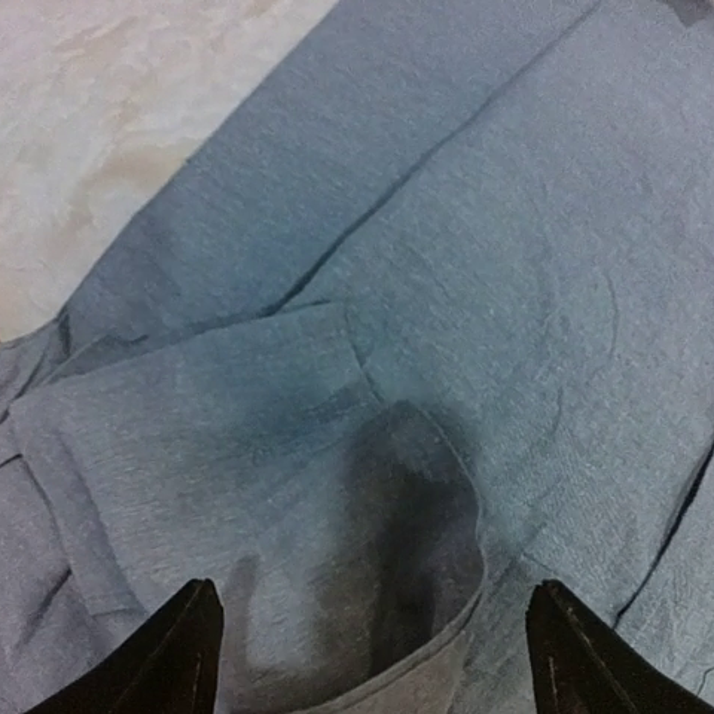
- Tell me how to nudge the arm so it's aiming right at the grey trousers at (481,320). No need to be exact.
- 4 centimeters to the right, 2 centimeters up
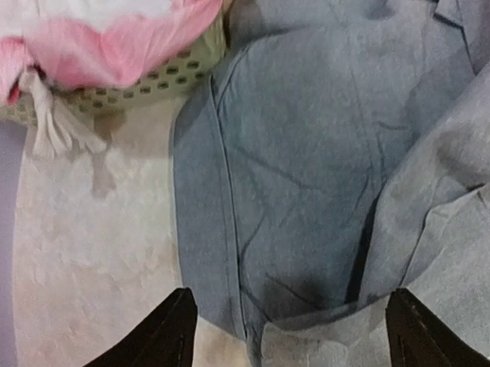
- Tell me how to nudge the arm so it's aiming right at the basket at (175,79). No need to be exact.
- 8 centimeters to the left, 4 centimeters up
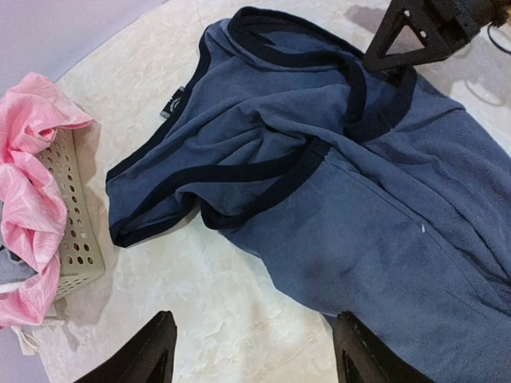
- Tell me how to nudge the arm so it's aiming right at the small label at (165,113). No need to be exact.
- 10 centimeters to the left, 4 centimeters up
